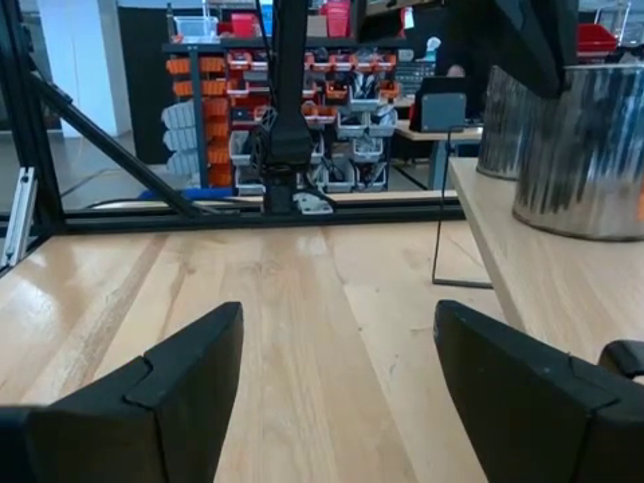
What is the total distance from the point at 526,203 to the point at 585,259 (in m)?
0.057

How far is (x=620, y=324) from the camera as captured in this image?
0.545 feet

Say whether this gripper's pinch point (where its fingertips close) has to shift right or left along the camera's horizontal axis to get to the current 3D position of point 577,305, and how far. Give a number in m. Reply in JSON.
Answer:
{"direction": "right", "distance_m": 0.097}

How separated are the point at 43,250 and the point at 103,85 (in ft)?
12.561

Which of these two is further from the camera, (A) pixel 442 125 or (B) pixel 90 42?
(B) pixel 90 42

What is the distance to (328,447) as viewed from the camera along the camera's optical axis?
29.3 centimetres

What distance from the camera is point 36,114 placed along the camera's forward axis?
0.577 m

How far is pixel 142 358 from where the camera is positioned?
0.071m

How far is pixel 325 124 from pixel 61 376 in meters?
1.961

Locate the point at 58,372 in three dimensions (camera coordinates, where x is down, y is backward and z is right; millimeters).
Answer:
(112, -354, -225)

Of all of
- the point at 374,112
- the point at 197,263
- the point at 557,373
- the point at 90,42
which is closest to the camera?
the point at 557,373

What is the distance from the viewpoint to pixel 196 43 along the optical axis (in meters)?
2.254

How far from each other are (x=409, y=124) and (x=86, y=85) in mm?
3084

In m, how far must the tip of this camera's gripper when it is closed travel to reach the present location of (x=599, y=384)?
0.057

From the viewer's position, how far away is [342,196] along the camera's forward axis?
2.627ft

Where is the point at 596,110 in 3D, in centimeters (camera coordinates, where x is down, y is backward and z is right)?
(-6.4, -22.1, 13.4)

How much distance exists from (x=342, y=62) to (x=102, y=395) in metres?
2.210

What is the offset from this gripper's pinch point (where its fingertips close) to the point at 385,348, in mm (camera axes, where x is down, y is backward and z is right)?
(78, -288, 54)

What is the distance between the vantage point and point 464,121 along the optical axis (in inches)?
86.13

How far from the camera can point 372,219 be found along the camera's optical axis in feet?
2.336

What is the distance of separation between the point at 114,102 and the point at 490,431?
443.8 cm

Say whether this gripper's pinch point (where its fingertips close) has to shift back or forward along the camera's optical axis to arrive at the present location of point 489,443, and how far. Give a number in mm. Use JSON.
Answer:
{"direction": "back", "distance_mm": 25}

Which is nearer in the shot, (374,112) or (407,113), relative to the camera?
(374,112)

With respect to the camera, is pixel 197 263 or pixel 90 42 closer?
pixel 197 263

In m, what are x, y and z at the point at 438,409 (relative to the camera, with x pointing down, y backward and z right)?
(0.125, -0.328, 0.086)

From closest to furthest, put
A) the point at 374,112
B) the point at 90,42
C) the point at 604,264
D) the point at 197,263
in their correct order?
1. the point at 604,264
2. the point at 197,263
3. the point at 374,112
4. the point at 90,42

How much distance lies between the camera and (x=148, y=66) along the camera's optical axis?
3268 millimetres
